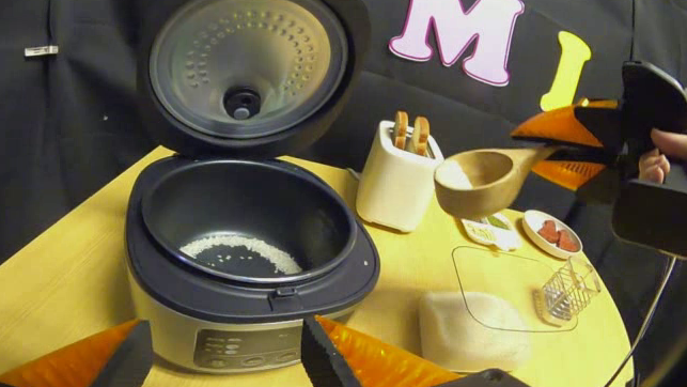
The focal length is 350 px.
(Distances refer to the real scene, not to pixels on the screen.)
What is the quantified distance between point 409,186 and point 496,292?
0.870 feet

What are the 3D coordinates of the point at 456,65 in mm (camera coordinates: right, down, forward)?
(316, -352, 800)

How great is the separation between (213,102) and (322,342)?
0.310m

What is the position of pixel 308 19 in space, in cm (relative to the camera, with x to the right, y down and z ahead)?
(-2.2, -18.6, 28.8)

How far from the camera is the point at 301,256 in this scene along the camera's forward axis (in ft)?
1.333

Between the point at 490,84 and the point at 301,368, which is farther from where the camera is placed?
the point at 490,84

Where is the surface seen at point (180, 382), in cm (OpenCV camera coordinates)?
(-14.1, 21.9, 26.5)

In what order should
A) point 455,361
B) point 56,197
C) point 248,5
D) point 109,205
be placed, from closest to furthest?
point 248,5 → point 455,361 → point 109,205 → point 56,197

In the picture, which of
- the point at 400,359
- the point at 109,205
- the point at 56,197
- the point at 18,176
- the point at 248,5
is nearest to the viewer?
the point at 400,359

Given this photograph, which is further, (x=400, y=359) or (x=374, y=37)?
(x=374, y=37)

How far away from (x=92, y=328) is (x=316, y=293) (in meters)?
0.259

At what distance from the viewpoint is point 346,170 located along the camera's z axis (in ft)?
2.776

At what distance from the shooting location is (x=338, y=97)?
0.379m

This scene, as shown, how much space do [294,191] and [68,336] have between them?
32.4 centimetres

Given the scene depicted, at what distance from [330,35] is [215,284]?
0.917ft

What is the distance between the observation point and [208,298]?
21.3 cm

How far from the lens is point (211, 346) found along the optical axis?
8.90 inches

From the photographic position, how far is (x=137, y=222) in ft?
0.822

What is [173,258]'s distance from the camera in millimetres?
227

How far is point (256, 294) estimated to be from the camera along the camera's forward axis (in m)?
0.231

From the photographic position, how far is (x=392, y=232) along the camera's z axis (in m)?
0.643

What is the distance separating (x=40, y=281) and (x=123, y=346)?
13.55 inches

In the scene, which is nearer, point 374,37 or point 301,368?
point 301,368
